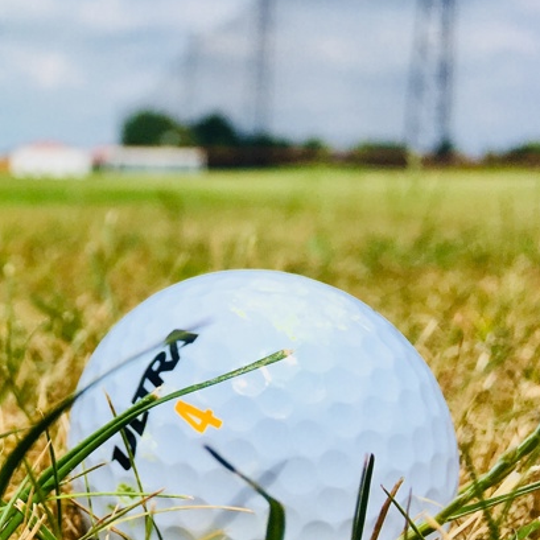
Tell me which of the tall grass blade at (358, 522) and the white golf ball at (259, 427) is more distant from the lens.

white golf ball

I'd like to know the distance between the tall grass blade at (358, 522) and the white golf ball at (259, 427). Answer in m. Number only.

0.023

